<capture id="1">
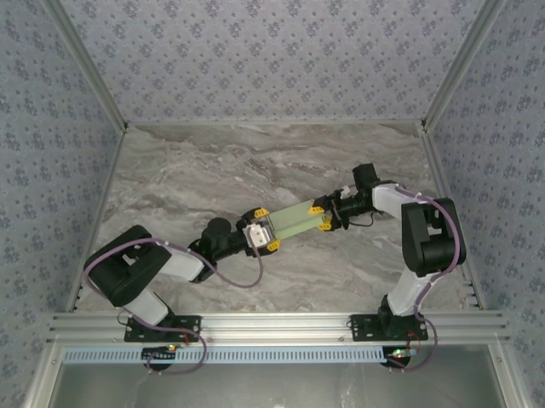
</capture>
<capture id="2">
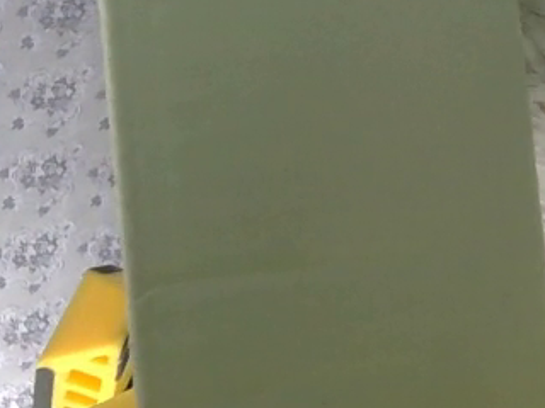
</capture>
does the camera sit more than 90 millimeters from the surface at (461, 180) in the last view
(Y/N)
N
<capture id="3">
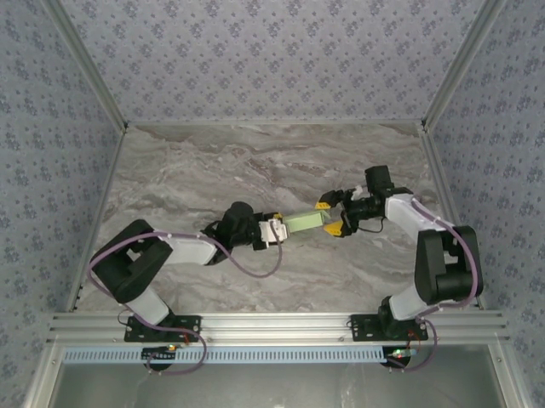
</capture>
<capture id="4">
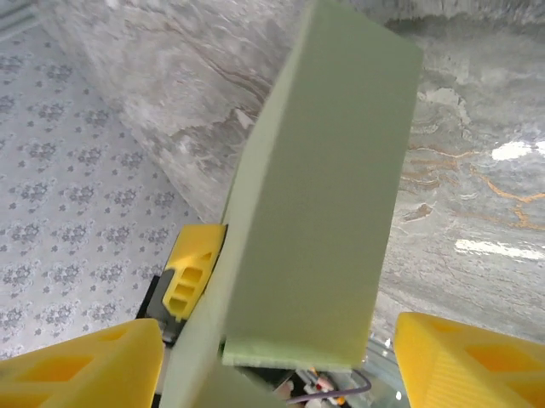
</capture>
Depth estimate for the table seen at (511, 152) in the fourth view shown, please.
119 millimeters
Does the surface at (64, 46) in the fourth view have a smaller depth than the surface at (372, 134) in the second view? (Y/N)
N
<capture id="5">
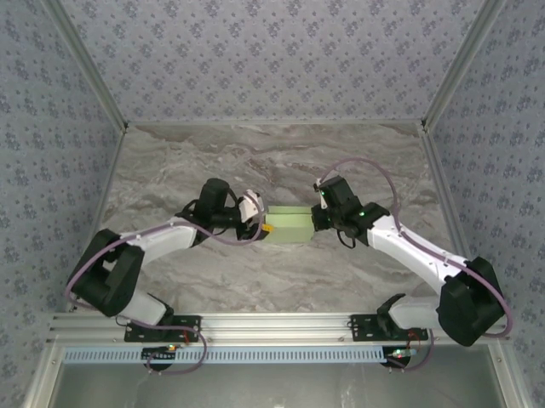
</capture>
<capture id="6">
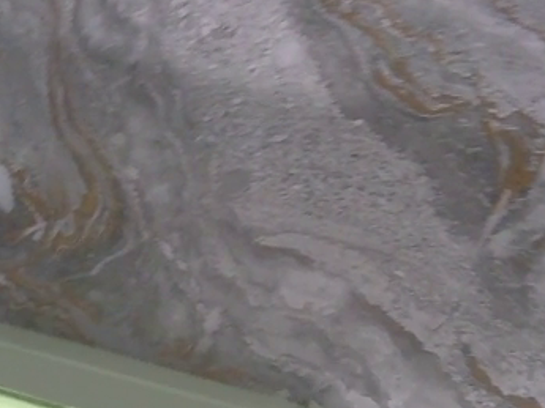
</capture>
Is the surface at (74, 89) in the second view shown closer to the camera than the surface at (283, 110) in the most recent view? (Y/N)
N
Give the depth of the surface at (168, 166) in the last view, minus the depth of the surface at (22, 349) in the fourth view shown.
-430 millimeters
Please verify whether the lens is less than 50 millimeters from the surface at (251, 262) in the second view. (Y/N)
N
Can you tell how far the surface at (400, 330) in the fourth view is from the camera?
90 millimeters
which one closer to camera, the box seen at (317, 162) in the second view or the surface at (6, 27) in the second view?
the box seen at (317, 162) in the second view
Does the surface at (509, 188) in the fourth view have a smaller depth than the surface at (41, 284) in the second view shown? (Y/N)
Y
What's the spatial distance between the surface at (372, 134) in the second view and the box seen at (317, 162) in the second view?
6 millimeters
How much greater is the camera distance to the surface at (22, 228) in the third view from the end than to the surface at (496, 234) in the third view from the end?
526 millimeters
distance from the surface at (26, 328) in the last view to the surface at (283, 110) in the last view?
126 millimeters
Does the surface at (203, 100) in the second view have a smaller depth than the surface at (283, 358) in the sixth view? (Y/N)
Y
